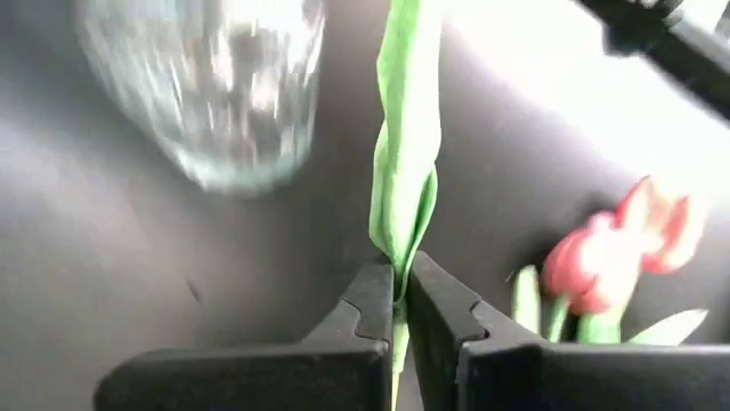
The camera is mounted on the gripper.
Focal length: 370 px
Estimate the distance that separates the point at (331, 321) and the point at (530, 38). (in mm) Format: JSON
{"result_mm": 220}
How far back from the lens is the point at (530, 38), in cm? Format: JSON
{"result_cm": 22.0}
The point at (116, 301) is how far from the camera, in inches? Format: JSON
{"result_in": 5.9}
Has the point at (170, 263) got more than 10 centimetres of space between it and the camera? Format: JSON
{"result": true}
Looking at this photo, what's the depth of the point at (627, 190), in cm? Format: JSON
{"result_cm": 20.9}
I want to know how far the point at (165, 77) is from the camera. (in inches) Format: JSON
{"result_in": 6.8}
